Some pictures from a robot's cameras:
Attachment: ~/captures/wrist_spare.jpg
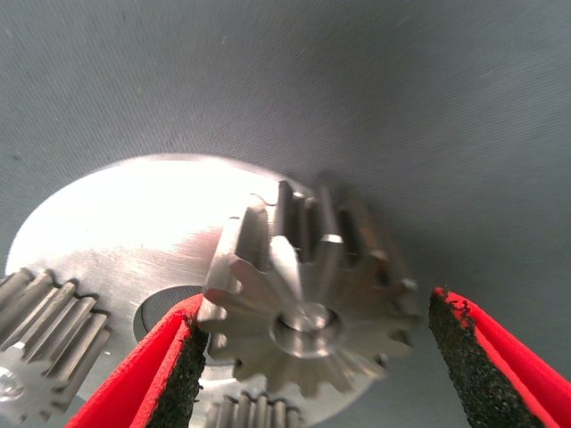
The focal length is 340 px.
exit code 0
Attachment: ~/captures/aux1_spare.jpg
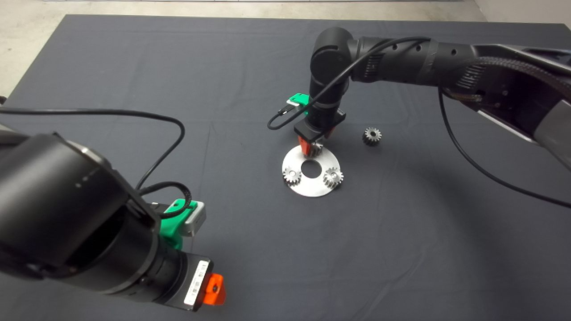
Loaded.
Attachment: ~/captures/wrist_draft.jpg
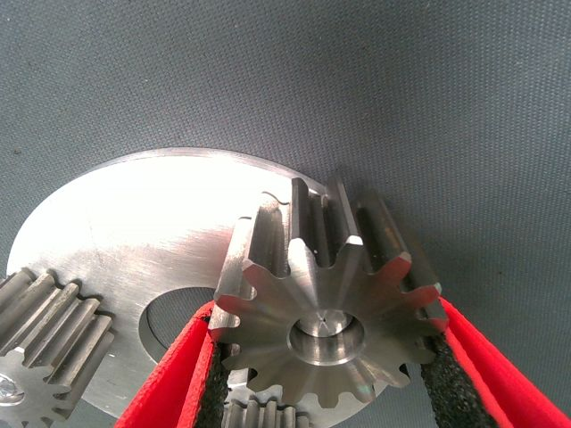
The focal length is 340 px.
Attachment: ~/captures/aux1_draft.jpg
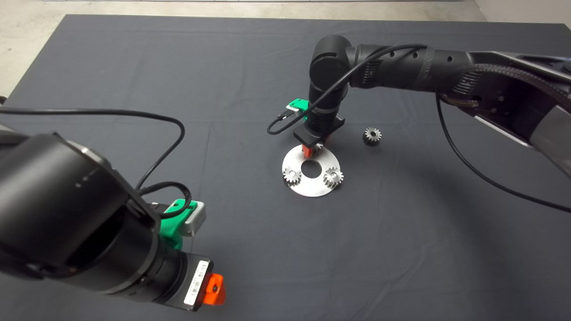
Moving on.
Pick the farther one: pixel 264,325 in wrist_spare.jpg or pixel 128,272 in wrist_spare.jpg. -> Pixel 128,272 in wrist_spare.jpg.
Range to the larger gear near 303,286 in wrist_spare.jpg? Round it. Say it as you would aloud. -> Seven centimetres.
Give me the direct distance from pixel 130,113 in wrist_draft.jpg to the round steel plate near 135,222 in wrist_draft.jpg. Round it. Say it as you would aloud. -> Three centimetres.
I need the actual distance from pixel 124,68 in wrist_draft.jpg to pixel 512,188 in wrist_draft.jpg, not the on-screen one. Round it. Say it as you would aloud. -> Eleven centimetres.
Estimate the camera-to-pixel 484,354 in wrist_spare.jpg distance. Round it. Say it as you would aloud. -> Seven centimetres.
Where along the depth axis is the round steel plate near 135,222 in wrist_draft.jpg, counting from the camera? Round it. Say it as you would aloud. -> Ten centimetres.
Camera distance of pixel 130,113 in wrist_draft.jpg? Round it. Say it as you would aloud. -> Nine centimetres.
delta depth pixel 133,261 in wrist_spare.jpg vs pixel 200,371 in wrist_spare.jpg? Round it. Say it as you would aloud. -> Two centimetres.
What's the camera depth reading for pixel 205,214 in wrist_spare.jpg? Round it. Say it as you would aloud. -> Ten centimetres.
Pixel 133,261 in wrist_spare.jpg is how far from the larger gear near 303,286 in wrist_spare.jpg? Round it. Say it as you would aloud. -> Six centimetres.
